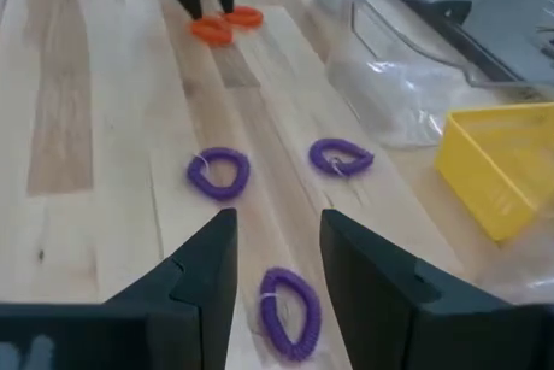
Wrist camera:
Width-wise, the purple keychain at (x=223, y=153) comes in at 45 millimetres.
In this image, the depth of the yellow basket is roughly 382 millimetres.
